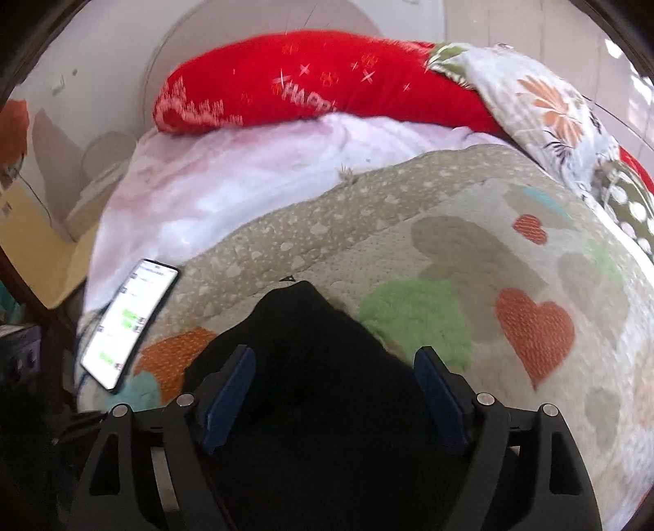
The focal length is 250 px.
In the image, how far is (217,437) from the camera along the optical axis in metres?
0.066

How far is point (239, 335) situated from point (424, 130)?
1.623 feet

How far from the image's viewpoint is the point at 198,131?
1.788 ft

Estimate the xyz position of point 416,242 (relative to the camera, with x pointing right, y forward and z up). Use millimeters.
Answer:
(82, 236, 39)

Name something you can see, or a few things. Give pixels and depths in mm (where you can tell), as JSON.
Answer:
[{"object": "floral pillow", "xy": [543, 106]}, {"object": "white sheet", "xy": [229, 175], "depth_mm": 378}, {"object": "red pillow", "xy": [319, 81], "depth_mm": 398}, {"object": "pants", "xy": [310, 351], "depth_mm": 153}]

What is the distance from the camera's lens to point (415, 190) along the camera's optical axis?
282 millimetres

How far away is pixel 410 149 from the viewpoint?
34.0 centimetres

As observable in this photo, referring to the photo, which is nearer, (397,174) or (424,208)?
(424,208)

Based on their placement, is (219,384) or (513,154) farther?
(513,154)

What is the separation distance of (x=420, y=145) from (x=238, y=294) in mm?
345

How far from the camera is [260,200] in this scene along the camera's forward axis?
302 millimetres

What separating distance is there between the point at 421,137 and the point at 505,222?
22.5cm

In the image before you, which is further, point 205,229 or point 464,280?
point 205,229

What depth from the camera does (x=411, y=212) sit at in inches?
10.32

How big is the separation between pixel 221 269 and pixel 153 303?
0.289 ft

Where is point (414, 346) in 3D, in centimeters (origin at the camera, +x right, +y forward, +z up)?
(6.0, 17.4, -4.7)

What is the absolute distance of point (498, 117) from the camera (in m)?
0.326

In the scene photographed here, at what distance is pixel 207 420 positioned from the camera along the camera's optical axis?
0.208 feet
